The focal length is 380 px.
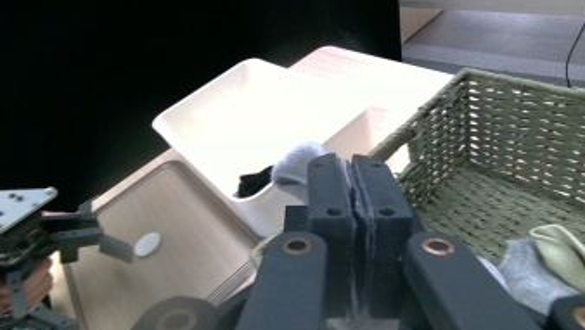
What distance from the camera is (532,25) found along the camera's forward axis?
1.662 meters

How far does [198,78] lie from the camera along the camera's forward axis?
145.1 cm

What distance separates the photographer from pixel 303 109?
570 mm

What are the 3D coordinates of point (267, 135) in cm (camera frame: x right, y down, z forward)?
(-3.8, -4.5, 58.1)

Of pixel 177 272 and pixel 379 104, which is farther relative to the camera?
pixel 379 104

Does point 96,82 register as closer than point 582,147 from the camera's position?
No

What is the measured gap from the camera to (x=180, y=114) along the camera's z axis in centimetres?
59.7

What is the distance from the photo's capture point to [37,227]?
15.52 inches

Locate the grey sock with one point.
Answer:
(296,163)

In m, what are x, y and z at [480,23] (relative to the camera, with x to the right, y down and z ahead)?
(0.945, -0.715, 1.830)

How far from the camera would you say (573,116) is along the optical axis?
285 mm

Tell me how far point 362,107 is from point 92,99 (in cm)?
112.2

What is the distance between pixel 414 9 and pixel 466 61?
0.459 m

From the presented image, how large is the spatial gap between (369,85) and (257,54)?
105.9cm

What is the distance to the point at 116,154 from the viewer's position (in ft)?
4.508

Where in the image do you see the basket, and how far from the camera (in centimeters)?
[552,128], 30.6 centimeters

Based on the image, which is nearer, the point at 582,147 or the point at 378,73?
the point at 582,147

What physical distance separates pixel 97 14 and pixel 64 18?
0.090 m

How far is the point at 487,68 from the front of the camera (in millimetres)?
1558
